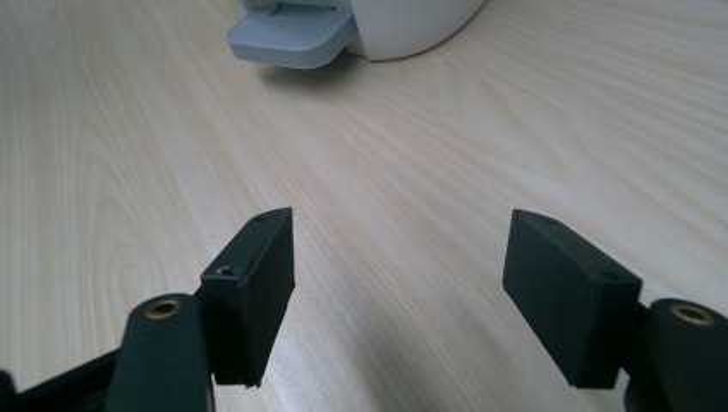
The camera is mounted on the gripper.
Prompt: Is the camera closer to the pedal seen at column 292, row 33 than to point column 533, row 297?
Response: No.

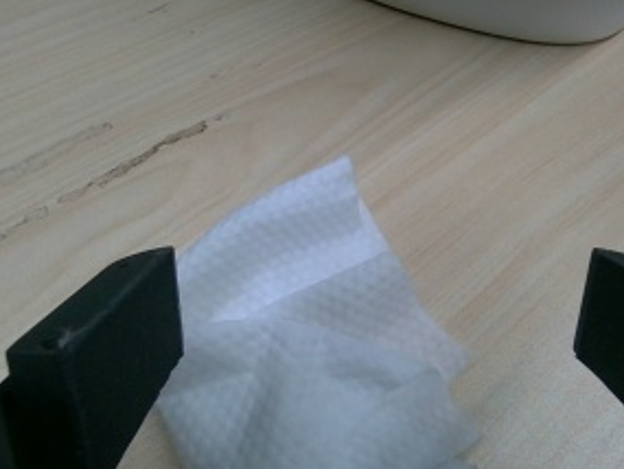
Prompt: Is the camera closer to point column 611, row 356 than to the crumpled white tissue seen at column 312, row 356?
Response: Yes.

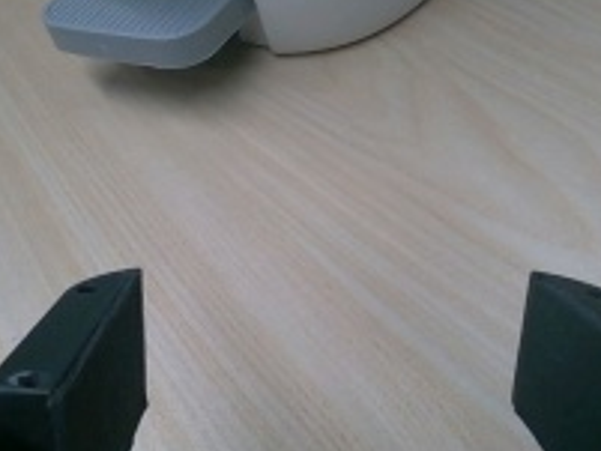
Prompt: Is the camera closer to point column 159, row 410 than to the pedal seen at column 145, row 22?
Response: Yes.

